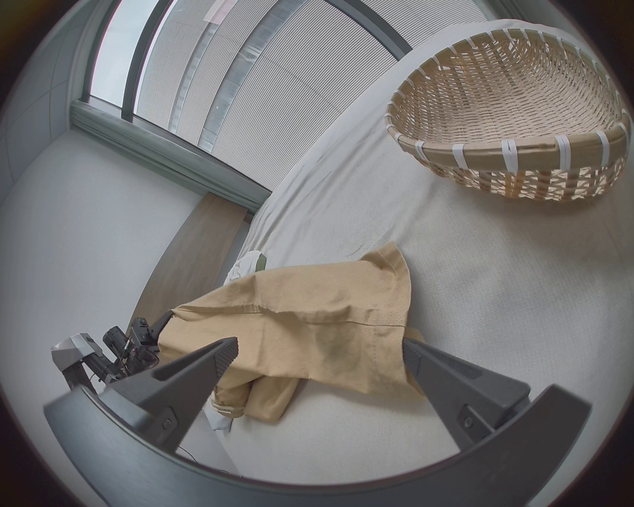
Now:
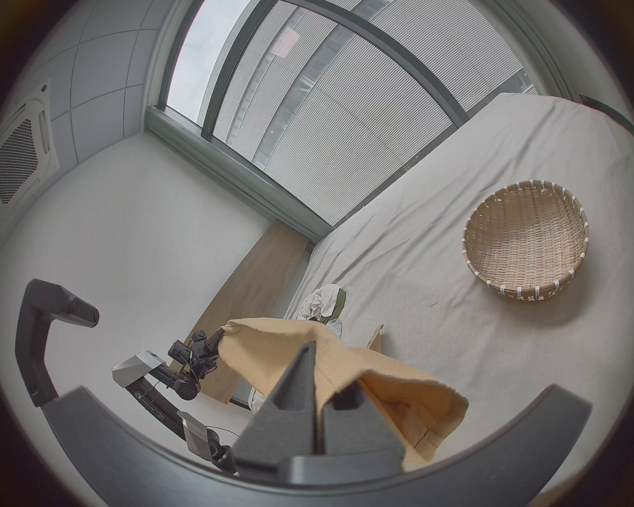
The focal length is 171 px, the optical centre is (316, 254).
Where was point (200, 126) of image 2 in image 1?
[120, 107]
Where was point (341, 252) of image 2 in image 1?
[271, 213]
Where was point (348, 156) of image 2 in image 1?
[275, 106]
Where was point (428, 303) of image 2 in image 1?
[349, 250]
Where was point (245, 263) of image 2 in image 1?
[173, 246]
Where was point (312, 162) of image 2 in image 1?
[236, 120]
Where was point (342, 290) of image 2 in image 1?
[262, 256]
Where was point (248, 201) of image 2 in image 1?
[175, 177]
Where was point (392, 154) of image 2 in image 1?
[326, 96]
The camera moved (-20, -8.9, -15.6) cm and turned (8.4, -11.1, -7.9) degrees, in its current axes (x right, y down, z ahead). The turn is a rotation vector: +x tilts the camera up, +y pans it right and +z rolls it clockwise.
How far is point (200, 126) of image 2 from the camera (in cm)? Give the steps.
In image 1: (120, 107)
Lens distortion: too large to triangulate
Depth ≈ 130.6 cm
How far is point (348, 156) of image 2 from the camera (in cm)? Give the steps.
In image 1: (275, 106)
Lens distortion: too large to triangulate
Depth ≈ 120.1 cm
